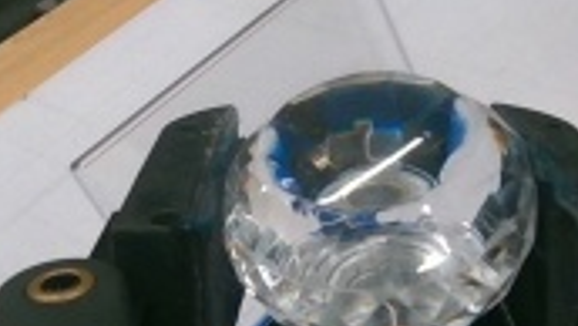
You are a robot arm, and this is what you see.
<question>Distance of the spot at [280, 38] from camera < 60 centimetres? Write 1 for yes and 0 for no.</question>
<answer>1</answer>
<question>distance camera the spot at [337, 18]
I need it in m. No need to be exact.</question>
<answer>About 0.28 metres.</answer>
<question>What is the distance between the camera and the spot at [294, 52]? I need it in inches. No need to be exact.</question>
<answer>Estimated at 11 inches.</answer>
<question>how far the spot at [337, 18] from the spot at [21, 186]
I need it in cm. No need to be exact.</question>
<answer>Around 18 centimetres.</answer>
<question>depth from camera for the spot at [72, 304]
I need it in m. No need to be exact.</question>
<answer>0.08 metres or so.</answer>
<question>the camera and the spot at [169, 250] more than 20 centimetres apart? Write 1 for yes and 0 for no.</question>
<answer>0</answer>
